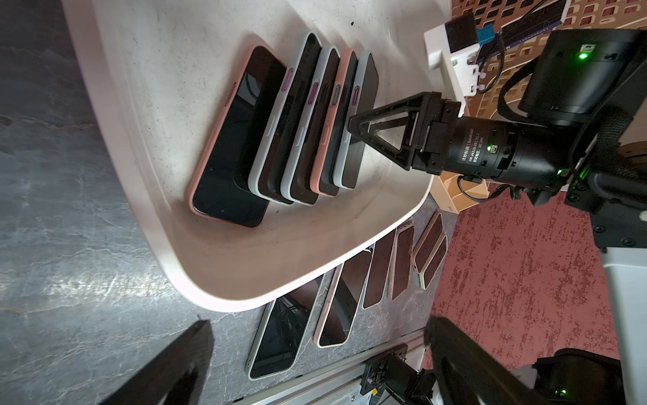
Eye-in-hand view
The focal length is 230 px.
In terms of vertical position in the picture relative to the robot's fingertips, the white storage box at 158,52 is further up.
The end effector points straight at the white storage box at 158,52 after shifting 11cm to the left and 10cm up.
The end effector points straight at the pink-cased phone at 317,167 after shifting 0cm to the left and 1cm up.
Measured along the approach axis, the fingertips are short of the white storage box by 12cm.
